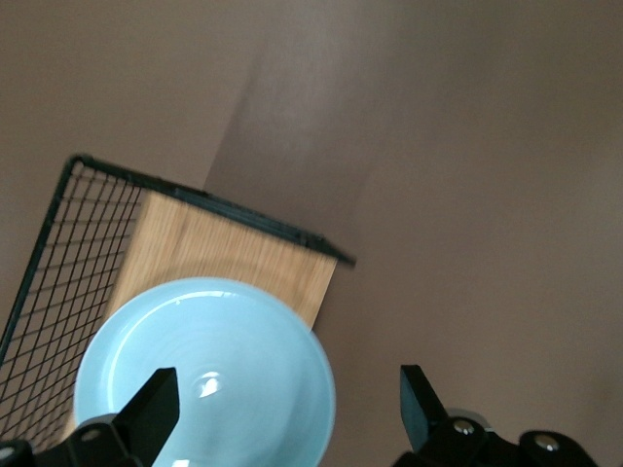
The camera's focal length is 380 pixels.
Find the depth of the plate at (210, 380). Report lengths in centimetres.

26.8 cm.

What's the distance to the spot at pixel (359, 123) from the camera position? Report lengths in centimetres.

The spot at pixel (359, 123) sits about 43.8 cm away.

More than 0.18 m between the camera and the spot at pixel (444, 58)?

yes

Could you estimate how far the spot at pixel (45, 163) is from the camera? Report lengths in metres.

Around 0.426 m.

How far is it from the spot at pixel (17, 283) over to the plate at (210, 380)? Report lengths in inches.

Just about 12.7 in.

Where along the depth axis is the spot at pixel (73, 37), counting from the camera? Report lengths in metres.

Looks like 0.420 m.

